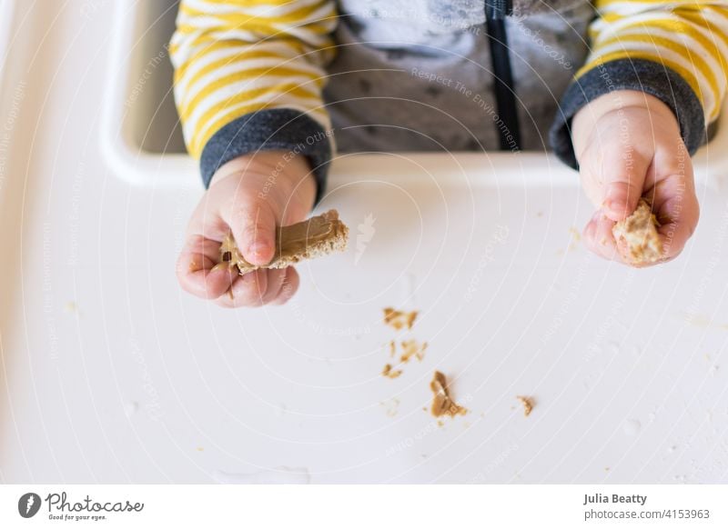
<question>What's the depth of the piece of bread at (293, 244) in this frame?</question>
<answer>Around 0.416 metres.</answer>
<question>Tell me how far into the scene the spot at pixel (306, 156) sits, measured from the camera.</question>
<answer>Around 0.460 metres.</answer>
<question>Need depth of the gray knit cuff at (629, 81) from the camera.</question>
<answer>Around 0.460 metres.</answer>
